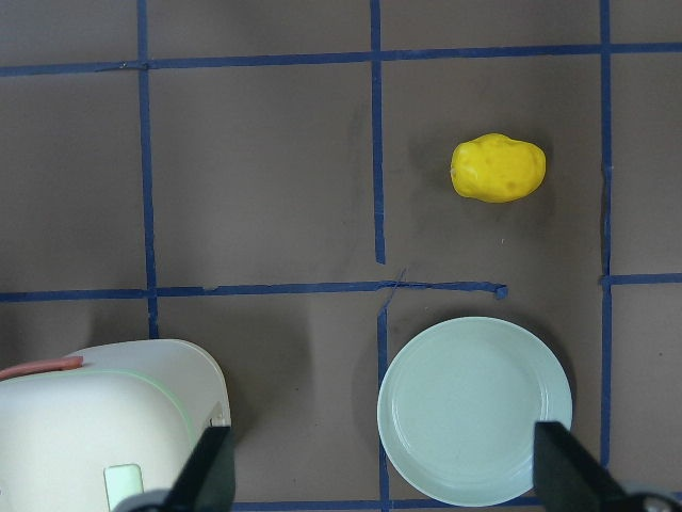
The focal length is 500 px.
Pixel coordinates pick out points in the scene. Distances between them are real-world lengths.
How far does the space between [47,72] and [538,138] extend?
52.2cm

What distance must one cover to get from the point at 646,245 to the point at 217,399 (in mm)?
467

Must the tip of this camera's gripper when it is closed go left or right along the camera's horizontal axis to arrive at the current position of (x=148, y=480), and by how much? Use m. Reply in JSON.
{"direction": "left", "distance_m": 0.151}

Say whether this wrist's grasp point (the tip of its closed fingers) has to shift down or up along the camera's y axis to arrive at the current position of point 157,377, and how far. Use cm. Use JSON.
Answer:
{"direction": "down", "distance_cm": 3.8}

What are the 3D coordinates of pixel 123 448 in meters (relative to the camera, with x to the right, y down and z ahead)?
(-0.157, 0.137, 0.352)

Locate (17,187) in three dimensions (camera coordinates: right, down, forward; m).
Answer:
(-0.348, -0.074, 0.528)

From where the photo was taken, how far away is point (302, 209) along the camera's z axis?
1.728 feet

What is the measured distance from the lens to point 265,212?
527 millimetres

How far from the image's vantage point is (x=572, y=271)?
526 mm

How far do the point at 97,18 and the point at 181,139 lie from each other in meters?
0.153

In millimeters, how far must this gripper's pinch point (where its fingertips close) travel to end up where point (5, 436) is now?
324

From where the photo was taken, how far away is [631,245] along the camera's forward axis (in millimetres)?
523

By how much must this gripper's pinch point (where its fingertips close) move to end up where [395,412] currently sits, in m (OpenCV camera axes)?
(0.044, 0.107, 0.363)

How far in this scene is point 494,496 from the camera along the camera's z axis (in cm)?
52.1

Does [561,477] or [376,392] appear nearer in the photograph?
[561,477]

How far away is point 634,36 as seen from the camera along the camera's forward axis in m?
0.511

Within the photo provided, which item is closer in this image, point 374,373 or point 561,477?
point 561,477

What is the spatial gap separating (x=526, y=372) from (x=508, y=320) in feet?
0.188

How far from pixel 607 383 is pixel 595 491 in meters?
0.486

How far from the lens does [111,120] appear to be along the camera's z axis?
0.523m

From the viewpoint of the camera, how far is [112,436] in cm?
35.2

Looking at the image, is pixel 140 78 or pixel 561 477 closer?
pixel 561 477

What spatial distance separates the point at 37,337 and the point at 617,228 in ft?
2.078

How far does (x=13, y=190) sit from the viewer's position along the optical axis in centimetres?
52.8

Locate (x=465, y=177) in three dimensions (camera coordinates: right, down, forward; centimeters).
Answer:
(11.8, -7.6, 47.8)
